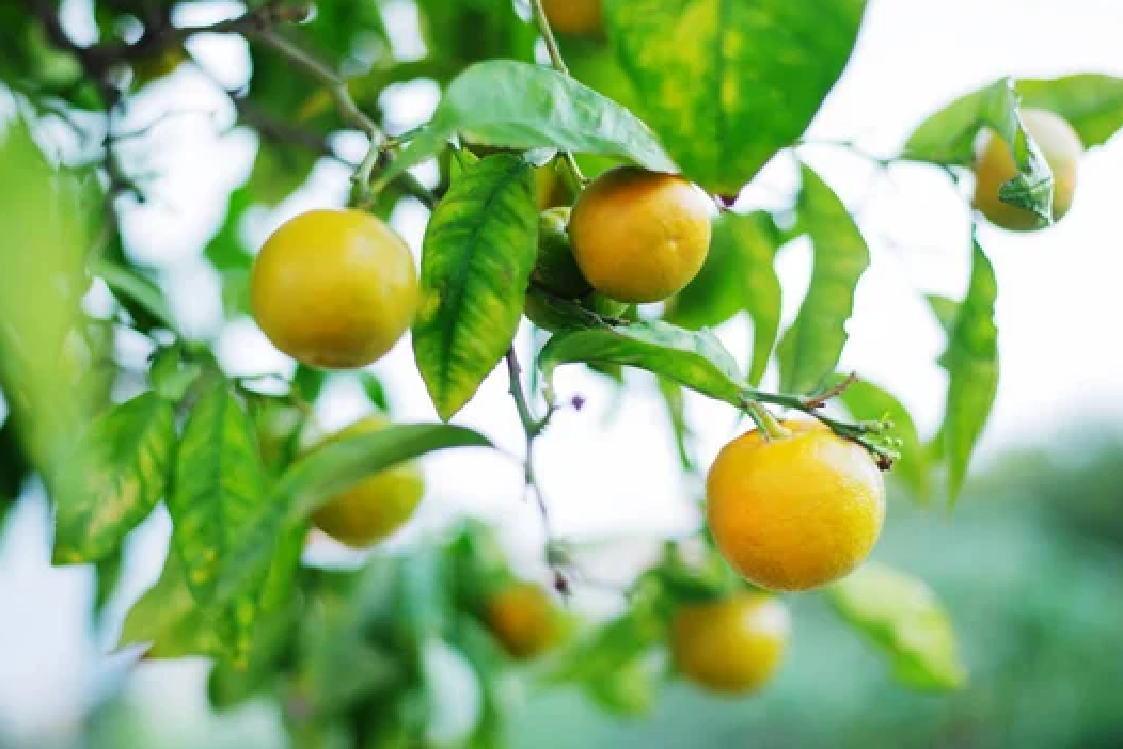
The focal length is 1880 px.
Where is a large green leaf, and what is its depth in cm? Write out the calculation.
Location: (532, 118)
Edge pixels: (438, 109), (654, 135)
Size in pixels = √((654 - 438)² + (135 - 109)²) = 218 px
Physical size ≈ 6.7 cm
Distance from the camera = focal length × physical size / size in pixels = 1880 × 6.7 / 218 = 57.8 cm
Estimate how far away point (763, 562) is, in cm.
67.2
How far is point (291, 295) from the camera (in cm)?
69.1
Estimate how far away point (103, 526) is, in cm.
74.2
